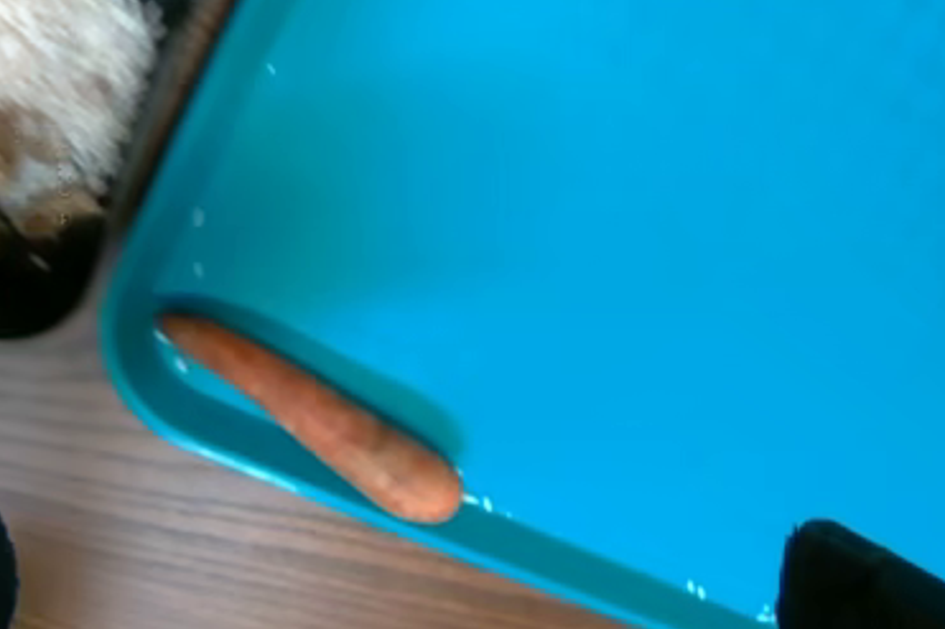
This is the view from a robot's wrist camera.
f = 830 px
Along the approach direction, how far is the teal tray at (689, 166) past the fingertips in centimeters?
around 21.1 centimetres

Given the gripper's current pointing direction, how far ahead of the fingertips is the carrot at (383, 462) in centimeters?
around 15.3 centimetres

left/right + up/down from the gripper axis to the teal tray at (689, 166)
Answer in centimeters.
right 10.4 centimetres, down 2.9 centimetres

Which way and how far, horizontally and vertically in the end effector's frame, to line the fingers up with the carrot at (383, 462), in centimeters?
left 0.5 centimetres, down 11.5 centimetres

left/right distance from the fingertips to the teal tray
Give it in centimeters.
right 10.4 centimetres

